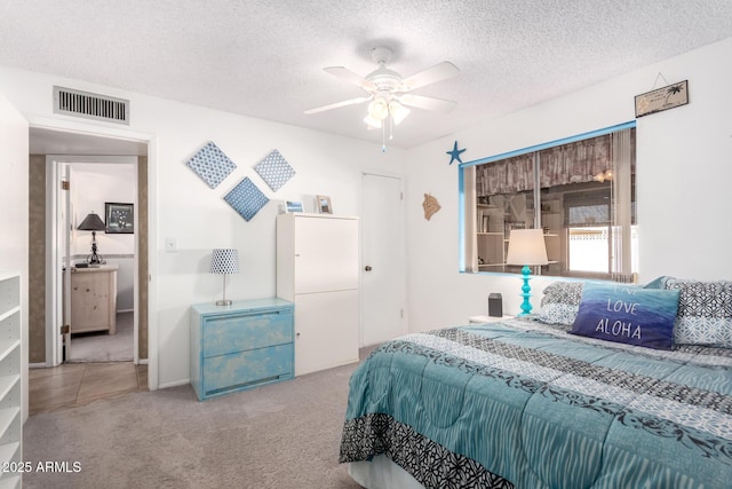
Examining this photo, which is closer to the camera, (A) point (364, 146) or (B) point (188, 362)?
(B) point (188, 362)

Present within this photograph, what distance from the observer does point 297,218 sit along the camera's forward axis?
11.2ft

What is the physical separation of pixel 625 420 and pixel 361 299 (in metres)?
3.37

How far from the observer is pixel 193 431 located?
2.39 metres

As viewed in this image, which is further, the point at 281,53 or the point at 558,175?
the point at 558,175

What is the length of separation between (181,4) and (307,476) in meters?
2.56

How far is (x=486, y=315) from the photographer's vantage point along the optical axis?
3652 millimetres

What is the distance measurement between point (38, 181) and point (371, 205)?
3432 millimetres

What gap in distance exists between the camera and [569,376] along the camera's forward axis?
1417mm

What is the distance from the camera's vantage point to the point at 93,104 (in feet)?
9.38

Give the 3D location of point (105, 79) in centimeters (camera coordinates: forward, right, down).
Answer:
(278, -197, -125)

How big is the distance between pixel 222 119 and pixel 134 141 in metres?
0.76

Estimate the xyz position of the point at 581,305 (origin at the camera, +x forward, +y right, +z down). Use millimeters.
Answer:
(2246, 1319, 371)

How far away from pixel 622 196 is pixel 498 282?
1.28 m

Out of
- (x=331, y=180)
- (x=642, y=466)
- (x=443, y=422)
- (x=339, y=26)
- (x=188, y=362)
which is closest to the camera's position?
(x=642, y=466)

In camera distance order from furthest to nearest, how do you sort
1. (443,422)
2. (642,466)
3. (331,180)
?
(331,180) → (443,422) → (642,466)

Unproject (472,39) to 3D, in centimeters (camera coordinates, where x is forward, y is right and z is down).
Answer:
(227, 66, -126)

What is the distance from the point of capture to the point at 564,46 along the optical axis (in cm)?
235

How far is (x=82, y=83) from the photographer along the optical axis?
2814 mm

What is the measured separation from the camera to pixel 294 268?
3.41 meters

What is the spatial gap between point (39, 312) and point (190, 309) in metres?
1.78

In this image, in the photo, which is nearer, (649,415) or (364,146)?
(649,415)

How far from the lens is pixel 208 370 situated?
114 inches
